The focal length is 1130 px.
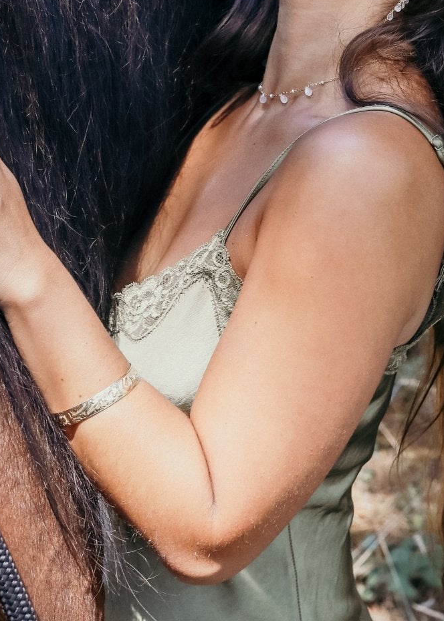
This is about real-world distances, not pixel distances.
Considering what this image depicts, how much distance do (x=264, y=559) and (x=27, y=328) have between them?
0.45 metres

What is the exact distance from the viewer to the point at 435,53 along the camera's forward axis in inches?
49.6

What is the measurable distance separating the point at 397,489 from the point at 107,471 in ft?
7.76

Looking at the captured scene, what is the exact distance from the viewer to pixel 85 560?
0.99 m

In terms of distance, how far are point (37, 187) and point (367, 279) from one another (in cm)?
32

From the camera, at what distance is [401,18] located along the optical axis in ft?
4.26

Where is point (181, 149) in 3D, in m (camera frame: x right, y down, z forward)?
(-0.05, -0.20, 1.37)

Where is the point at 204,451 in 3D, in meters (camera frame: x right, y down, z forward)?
(-0.02, 0.12, 1.02)

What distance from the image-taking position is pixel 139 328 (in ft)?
3.96

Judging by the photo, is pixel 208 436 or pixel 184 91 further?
pixel 184 91

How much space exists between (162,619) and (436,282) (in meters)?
0.46

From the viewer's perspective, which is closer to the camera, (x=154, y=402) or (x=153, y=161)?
(x=154, y=402)

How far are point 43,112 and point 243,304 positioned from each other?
0.86ft

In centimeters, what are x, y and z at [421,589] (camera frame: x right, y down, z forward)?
(50, 69, 291)

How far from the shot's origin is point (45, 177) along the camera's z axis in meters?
1.06

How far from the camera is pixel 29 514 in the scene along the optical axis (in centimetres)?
94

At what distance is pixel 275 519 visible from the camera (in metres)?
1.05

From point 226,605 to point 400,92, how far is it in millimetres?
580

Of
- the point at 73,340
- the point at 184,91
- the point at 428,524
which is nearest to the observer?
the point at 73,340

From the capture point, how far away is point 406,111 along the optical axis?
114cm

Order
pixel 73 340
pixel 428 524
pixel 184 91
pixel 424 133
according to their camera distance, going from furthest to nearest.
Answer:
pixel 428 524 > pixel 184 91 > pixel 424 133 > pixel 73 340

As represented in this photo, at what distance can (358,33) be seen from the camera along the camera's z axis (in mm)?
1282

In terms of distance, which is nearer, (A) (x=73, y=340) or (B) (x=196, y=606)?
(A) (x=73, y=340)
